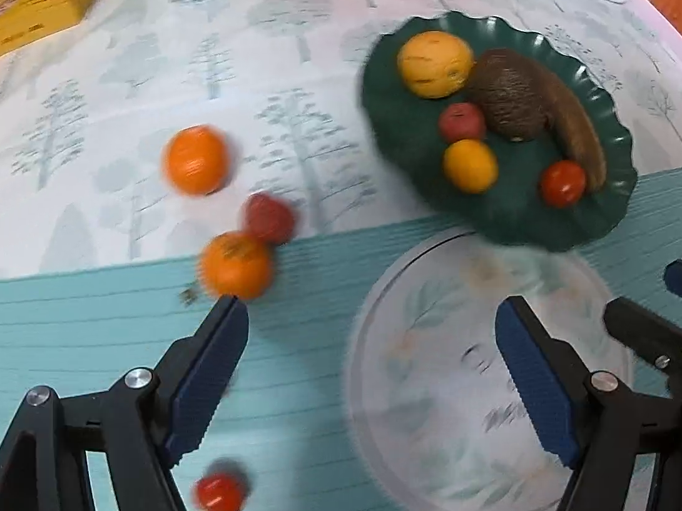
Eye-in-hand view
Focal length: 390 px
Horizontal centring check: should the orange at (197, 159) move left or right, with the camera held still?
Right.
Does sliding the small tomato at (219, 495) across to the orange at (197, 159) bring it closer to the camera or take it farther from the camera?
Farther.
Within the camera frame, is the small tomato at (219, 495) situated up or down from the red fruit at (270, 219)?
Down.
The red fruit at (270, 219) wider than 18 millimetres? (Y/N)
Y.
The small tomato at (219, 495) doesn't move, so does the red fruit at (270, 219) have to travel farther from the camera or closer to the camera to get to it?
Closer.
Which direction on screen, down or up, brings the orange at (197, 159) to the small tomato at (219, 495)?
Down.
